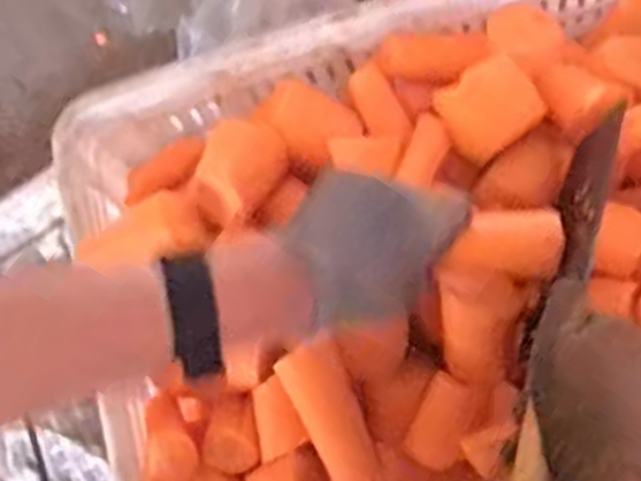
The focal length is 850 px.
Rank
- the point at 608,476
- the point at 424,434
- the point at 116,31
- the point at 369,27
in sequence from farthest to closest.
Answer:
the point at 116,31 > the point at 369,27 > the point at 424,434 > the point at 608,476

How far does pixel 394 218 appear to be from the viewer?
18.71 inches

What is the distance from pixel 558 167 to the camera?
0.600 m

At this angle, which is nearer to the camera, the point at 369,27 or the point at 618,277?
the point at 618,277

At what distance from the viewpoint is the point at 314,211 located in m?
0.485

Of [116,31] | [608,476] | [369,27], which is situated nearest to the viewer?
[608,476]

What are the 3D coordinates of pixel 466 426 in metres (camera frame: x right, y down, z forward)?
(0.091, 0.115, 0.526)

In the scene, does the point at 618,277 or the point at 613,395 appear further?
the point at 618,277

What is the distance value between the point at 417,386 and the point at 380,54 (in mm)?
257

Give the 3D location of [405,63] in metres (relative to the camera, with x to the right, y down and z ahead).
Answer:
(0.066, -0.137, 0.652)

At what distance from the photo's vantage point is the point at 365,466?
0.529 m

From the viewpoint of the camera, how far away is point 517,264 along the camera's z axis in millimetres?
534

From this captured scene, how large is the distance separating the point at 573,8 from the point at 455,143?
178 mm

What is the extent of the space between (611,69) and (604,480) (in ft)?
1.116

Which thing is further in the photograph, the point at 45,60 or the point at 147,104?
the point at 45,60

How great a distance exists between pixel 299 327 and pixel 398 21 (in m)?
0.283

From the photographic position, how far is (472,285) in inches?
21.24

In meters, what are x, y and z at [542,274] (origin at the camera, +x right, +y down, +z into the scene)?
(0.141, 0.022, 0.531)

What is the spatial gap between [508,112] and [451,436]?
220 millimetres

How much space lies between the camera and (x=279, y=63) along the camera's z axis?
0.647 metres

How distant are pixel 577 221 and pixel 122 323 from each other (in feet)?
0.921

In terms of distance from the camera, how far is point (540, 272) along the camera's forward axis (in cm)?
53.1

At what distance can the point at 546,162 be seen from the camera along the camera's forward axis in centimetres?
60.0
